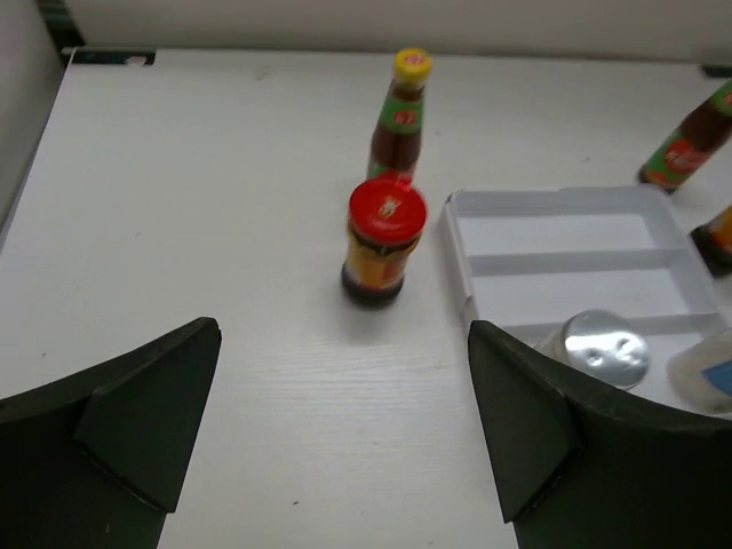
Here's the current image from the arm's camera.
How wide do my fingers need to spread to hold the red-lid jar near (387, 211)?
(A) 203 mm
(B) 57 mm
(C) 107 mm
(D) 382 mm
B
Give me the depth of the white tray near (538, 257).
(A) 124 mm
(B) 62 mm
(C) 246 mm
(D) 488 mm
D
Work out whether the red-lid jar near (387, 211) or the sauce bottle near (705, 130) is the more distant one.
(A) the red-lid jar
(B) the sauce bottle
B
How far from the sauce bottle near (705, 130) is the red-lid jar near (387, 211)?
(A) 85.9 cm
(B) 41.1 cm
B
